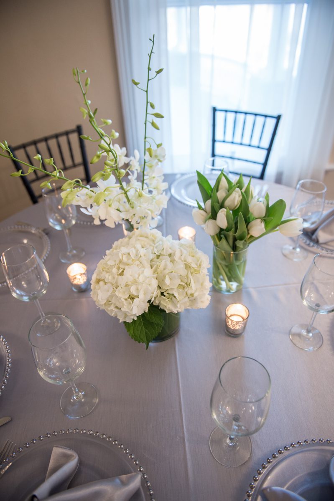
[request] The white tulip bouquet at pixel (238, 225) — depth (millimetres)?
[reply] 877 mm
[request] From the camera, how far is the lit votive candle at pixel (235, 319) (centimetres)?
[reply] 89.4 cm
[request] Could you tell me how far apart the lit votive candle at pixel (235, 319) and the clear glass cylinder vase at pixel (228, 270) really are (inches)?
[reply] 4.9 in
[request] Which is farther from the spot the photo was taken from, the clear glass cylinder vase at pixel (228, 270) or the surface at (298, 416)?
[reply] The clear glass cylinder vase at pixel (228, 270)
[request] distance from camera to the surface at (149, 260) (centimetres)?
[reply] 77.3 cm
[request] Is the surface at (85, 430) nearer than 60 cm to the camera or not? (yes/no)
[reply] No
